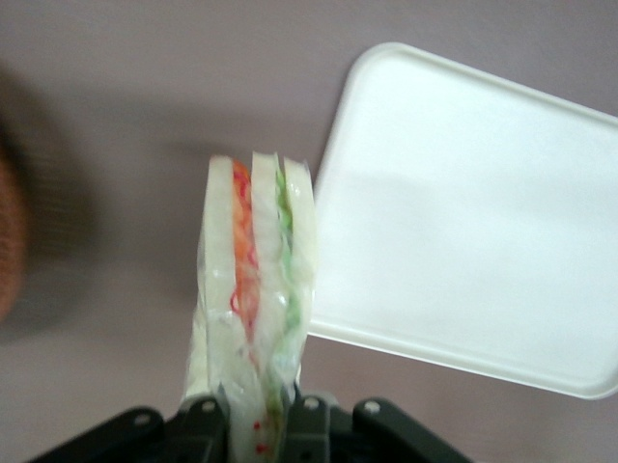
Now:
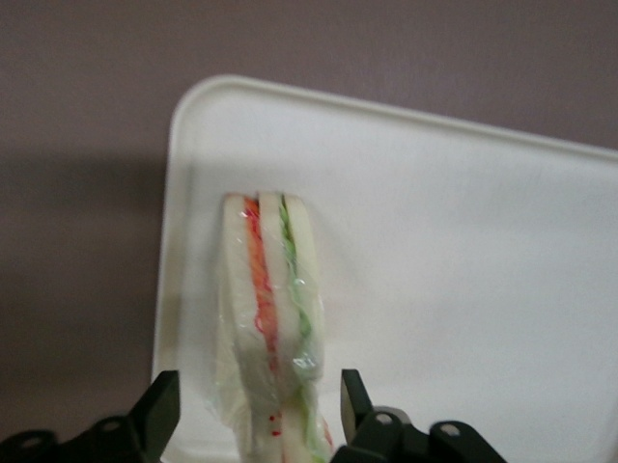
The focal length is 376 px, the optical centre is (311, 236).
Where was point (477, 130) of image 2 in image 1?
[569, 107]
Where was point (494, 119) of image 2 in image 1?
[585, 100]
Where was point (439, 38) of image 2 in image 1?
[559, 30]
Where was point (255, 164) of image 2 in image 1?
[401, 112]
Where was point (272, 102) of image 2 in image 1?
[423, 67]
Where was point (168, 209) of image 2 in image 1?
[332, 137]
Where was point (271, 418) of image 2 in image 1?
moved
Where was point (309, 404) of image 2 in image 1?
moved
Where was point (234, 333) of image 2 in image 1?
moved
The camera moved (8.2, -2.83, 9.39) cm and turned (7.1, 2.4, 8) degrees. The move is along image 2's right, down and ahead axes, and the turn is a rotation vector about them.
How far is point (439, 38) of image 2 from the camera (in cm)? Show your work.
In image 1: (559, 30)
Lens distortion: small
With the camera's turn undone = (559, 30) rotated by (-7.1, -2.4, -8) degrees = (498, 63)
Disparity in x = 498 - 439 = 59 px
Pixels from centre = 498 - 311 = 187 px
Depth = (focal length * move right - pixels from centre * move ahead) / disparity = (376 * 8.2 - 187 * 9.39) / 59 = (3083.2 - 1755.93) / 59 = 1327.27 / 59 = 22.5 cm
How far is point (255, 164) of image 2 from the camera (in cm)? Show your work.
In image 1: (401, 112)
Lens distortion: small
With the camera's turn undone = (401, 112) rotated by (-7.1, -2.4, -8) degrees = (368, 153)
Disparity in x = 368 - 255 = 113 px
Pixels from centre = 368 - 311 = 57 px
Depth = (focal length * move right - pixels from centre * move ahead) / disparity = (376 * 8.2 - 57 * 9.39) / 113 = (3083.2 - 535.23) / 113 = 2547.97 / 113 = 22.5 cm
